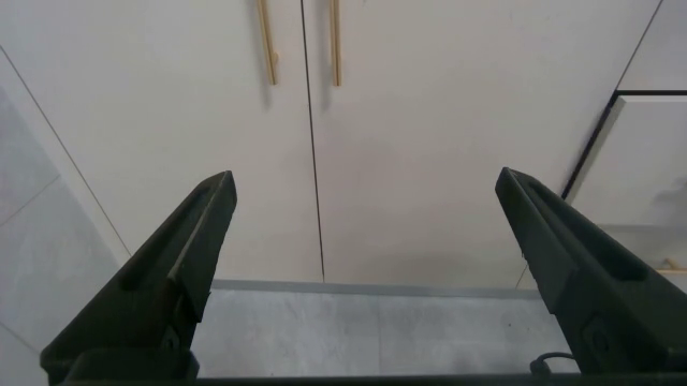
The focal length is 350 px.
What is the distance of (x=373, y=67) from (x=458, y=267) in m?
0.464

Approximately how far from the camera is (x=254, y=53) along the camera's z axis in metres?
0.460

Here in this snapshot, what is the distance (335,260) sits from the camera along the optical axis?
2.407 ft

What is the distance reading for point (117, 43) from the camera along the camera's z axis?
46.5cm

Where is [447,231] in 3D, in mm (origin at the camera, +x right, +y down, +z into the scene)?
(197, 64, 657)

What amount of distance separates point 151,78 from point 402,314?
26.40 inches

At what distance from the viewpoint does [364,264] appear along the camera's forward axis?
0.740 metres

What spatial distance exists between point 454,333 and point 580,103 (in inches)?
20.59

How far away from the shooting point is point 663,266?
686 mm

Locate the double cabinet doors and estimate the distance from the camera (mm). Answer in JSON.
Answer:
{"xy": [311, 129], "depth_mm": 531}

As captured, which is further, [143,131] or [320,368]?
[320,368]

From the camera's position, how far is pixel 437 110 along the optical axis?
1.629 ft

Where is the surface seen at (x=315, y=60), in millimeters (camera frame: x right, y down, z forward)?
(-35, -179, 459)

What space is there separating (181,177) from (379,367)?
536 mm

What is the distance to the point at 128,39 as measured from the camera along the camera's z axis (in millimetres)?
461

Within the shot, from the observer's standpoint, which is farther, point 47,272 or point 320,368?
point 320,368

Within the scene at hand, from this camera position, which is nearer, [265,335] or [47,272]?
[47,272]

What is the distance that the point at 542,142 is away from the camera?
0.519 metres
